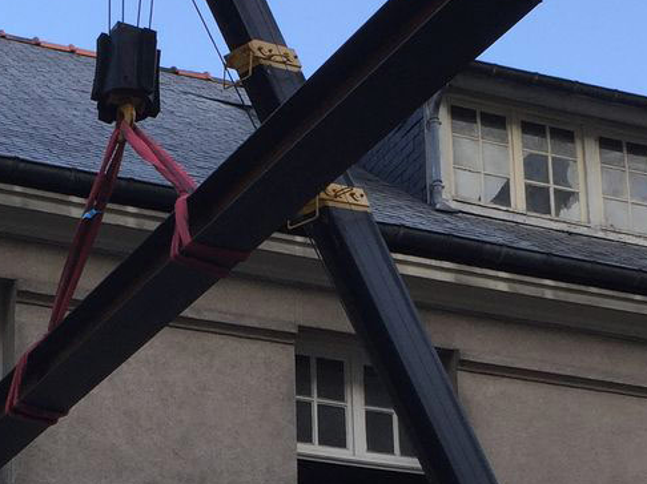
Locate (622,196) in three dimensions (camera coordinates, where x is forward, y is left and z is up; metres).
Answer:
(16.36, -2.55, 0.39)

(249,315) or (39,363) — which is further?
(249,315)

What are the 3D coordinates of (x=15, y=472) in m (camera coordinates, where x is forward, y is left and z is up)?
(11.91, 1.97, -1.47)

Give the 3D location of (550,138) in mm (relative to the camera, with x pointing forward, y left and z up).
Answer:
(16298, -1927, 872)

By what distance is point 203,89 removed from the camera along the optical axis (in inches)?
731

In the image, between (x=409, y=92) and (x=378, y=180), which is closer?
(x=409, y=92)

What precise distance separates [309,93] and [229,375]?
5.76 meters

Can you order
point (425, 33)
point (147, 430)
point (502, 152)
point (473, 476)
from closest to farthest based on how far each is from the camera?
point (425, 33), point (473, 476), point (147, 430), point (502, 152)

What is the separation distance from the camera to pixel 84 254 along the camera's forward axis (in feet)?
30.6

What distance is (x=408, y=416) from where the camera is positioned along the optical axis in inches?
349

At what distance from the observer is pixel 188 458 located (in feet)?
41.1

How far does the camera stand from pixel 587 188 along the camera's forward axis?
16220 millimetres

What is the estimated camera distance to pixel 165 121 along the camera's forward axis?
1618 centimetres

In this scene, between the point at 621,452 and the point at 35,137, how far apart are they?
4899 millimetres

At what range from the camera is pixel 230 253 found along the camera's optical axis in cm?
827

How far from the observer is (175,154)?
1469cm

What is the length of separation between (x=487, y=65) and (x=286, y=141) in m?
8.38

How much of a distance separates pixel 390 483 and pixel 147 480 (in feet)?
15.5

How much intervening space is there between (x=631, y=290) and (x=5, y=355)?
487 cm

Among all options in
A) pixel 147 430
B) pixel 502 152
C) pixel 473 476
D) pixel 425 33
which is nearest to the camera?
pixel 425 33

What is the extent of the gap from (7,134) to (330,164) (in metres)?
6.24

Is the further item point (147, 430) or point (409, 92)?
point (147, 430)

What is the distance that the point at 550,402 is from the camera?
14.0 metres
